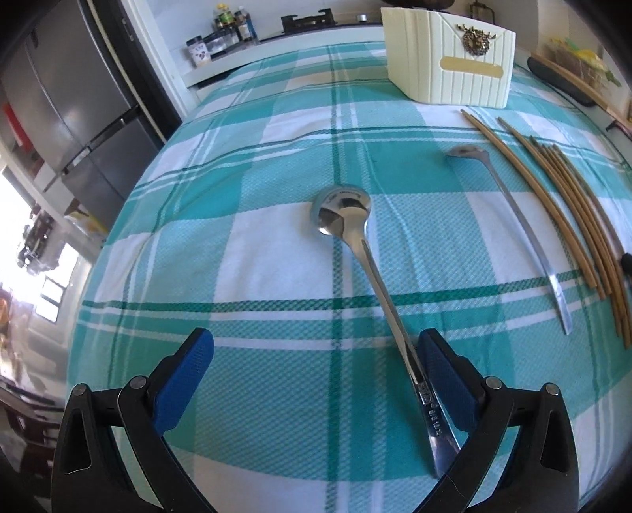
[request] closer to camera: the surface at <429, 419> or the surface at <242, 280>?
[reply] the surface at <429, 419>
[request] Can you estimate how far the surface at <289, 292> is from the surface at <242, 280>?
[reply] roughly 3.3 centimeters
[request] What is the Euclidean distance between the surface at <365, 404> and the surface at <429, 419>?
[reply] roughly 3.2 centimeters
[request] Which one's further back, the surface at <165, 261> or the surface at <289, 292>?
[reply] the surface at <165, 261>
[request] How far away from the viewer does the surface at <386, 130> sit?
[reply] roughly 20.3 centimeters
